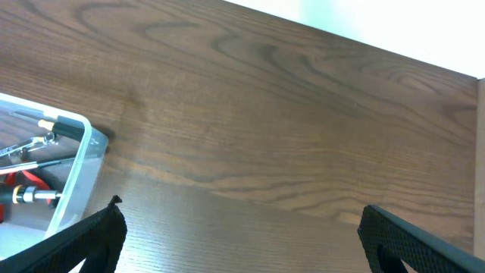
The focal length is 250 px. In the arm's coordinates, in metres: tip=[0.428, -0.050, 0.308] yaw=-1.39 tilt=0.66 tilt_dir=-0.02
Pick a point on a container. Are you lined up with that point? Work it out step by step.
Container: pixel (34, 221)
Where the gripper would land if it went straight down: (211, 196)
Gap right in the picture ~ -0.261 m
Gap up in the picture ~ -0.037 m
Picture right, in the arm's axes = (cos(yaw), sin(yaw)) = (cos(-1.39), sin(-1.39)) = (0.180, -0.984)
Picture up, in the arm's axes = (-sin(yaw), cos(yaw)) = (0.984, 0.180)
Move = gap right * picture right + gap up * picture up = -0.261 * (0.180, -0.984) + (-0.037) * (0.984, 0.180) = (-0.083, 0.250) m
Target = tip + move = (0.428, -0.050) + (-0.083, 0.250) = (0.345, 0.200) m
Length of the move = sqrt((-0.083)**2 + 0.250**2) = 0.263 m
Lined up (within 0.02 m)? 0.263 >= 0.02, so no
